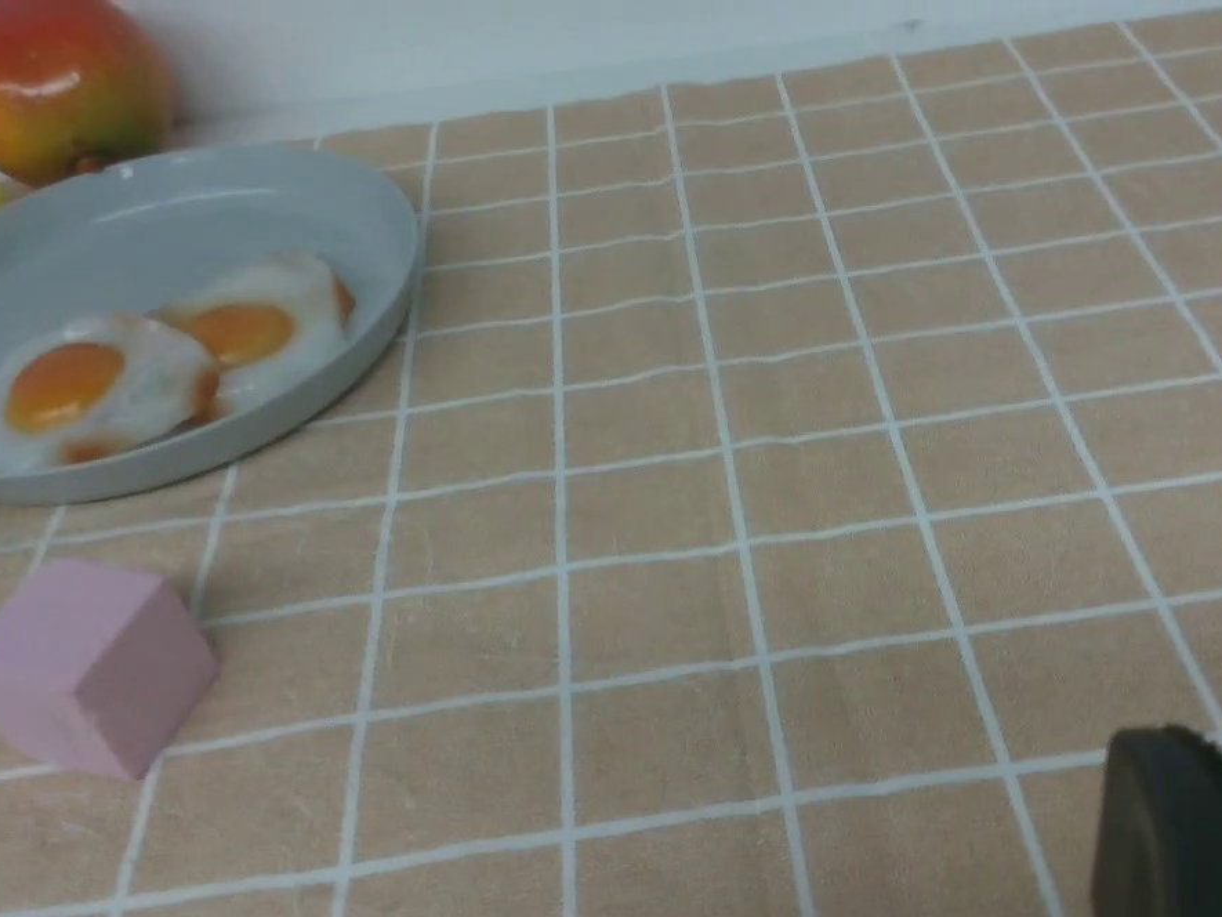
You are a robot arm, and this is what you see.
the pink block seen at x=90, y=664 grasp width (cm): 4.7
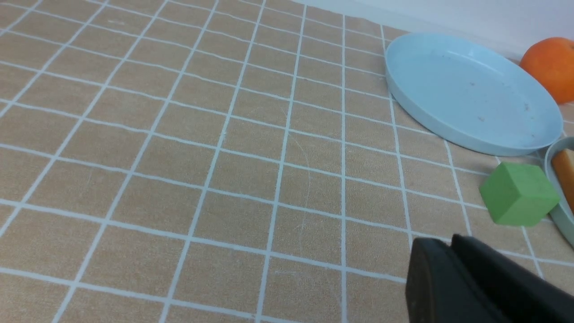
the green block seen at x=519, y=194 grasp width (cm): 4.9
